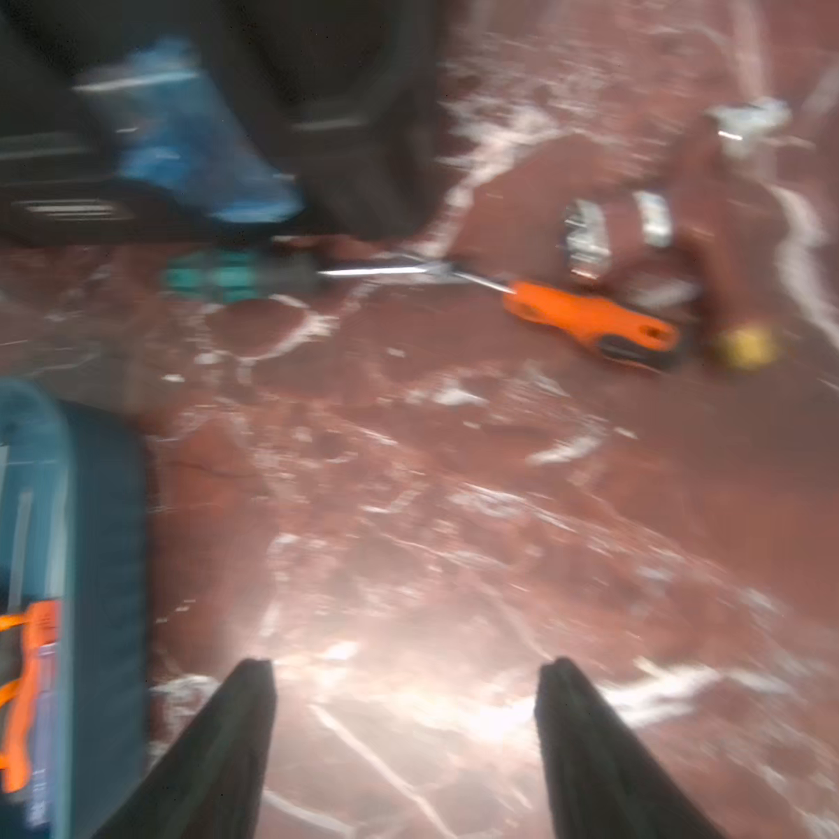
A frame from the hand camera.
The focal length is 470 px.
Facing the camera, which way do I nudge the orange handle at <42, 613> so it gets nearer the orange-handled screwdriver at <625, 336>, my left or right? left
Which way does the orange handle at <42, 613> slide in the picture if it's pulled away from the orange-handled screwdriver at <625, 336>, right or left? left
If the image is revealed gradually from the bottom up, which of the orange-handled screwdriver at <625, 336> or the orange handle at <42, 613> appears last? the orange-handled screwdriver
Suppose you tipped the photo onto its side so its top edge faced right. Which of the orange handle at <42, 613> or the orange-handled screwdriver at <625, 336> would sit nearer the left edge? the orange handle
